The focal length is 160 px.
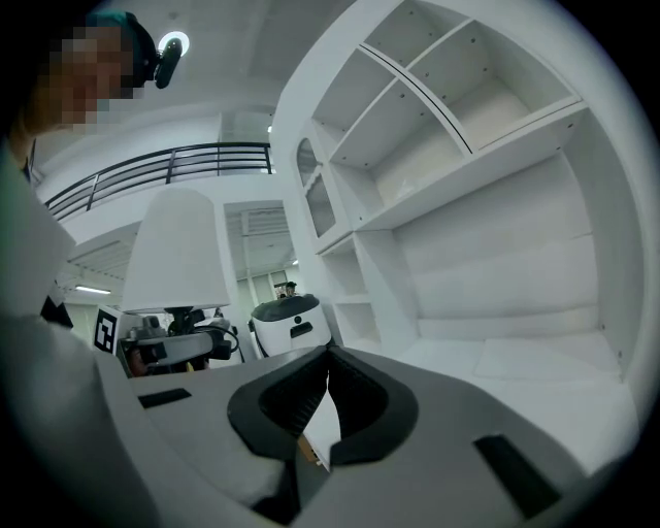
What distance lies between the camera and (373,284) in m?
0.536

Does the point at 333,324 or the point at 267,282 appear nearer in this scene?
the point at 333,324

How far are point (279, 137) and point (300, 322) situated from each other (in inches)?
88.17

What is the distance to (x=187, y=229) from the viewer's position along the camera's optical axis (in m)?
0.161

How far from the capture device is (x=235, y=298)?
1452 mm

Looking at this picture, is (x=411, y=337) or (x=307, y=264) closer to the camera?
(x=411, y=337)

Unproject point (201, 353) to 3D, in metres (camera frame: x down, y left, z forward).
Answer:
(0.104, 0.154, 0.140)

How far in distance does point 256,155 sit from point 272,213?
1.084 metres

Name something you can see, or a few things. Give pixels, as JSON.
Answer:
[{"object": "lamp", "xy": [180, 253]}]

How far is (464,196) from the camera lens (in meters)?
0.404

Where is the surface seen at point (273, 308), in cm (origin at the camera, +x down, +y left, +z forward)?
(29.7, 39.5, 103.0)

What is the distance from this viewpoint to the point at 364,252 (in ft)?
1.787

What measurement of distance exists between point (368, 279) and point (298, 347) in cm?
76.3

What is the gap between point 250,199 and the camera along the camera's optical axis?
5.799ft

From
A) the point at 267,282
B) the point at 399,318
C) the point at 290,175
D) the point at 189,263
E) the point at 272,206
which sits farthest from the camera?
the point at 267,282

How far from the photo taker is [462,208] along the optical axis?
42.1 centimetres

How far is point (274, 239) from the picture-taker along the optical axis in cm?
345.6

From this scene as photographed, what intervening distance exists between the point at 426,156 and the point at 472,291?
0.521 metres
